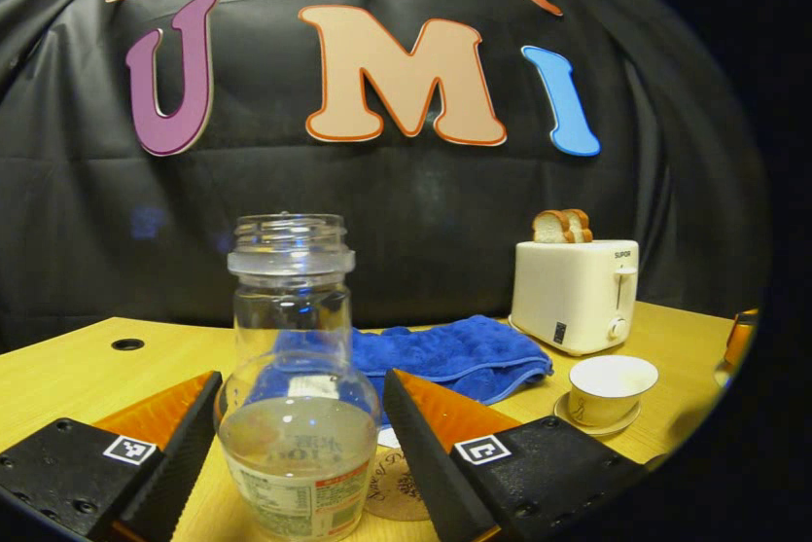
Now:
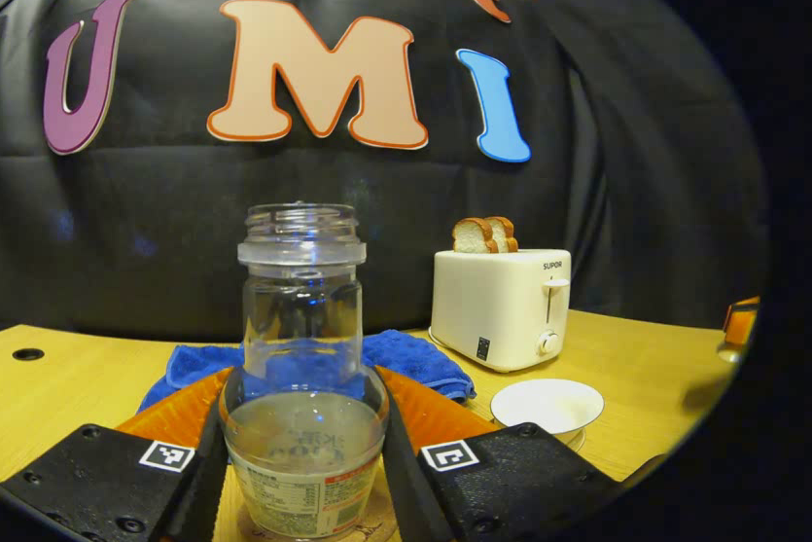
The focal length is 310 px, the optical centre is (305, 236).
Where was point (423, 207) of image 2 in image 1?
[505, 201]
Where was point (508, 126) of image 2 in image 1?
[577, 121]
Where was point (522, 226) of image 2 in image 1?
[596, 217]
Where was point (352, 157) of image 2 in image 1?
[439, 154]
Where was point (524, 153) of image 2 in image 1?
[594, 146]
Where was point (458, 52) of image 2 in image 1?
[523, 49]
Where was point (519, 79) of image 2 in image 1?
[582, 73]
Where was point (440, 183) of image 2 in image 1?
[519, 177]
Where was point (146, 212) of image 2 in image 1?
[253, 209]
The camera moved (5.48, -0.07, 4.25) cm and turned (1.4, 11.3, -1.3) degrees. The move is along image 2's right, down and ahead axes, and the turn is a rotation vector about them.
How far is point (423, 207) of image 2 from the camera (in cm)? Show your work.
Same point in image 1: (505, 201)
Lens distortion: too large to triangulate
Depth ≈ 44.9 cm
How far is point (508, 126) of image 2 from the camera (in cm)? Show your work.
Same point in image 1: (577, 121)
Lens distortion: too large to triangulate
Depth ≈ 46.8 cm
